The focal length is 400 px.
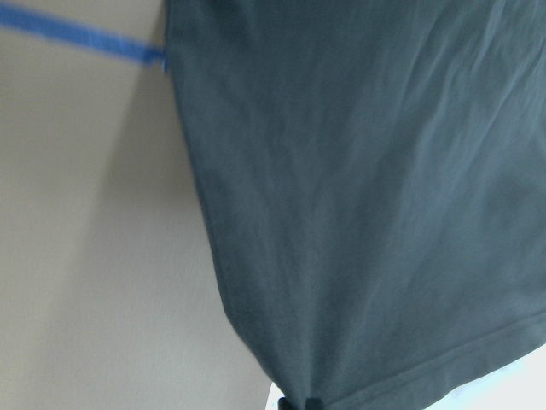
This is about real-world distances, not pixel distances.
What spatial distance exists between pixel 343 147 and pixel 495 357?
228 millimetres

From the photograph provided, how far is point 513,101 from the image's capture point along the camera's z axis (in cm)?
38.9

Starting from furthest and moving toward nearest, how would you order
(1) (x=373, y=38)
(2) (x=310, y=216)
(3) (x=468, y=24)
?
(3) (x=468, y=24), (1) (x=373, y=38), (2) (x=310, y=216)

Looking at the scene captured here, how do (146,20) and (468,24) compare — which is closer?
(146,20)

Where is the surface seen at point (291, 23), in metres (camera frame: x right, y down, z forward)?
(0.011, -0.113, 0.244)

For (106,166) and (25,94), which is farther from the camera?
(106,166)

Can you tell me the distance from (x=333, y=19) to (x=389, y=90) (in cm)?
6.6

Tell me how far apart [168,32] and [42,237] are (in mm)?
128

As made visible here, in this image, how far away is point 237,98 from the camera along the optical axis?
0.233 metres

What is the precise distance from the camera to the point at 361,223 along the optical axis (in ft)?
0.907

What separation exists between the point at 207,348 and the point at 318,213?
131mm

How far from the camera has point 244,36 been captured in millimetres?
231

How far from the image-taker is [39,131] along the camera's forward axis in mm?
194

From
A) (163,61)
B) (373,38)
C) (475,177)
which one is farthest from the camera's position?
(475,177)

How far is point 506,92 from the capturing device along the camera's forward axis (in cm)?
37.9

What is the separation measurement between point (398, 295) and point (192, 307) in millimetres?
152

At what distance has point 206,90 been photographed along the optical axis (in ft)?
0.736

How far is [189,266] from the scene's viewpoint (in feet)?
0.862

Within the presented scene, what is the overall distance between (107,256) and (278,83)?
146 millimetres

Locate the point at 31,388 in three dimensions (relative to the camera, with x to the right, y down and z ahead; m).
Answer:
(-0.141, 0.105, 0.230)

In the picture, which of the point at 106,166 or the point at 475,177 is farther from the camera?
the point at 475,177

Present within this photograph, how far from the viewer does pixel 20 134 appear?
0.190m

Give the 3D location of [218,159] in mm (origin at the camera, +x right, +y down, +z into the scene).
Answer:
(-31, -27, 222)
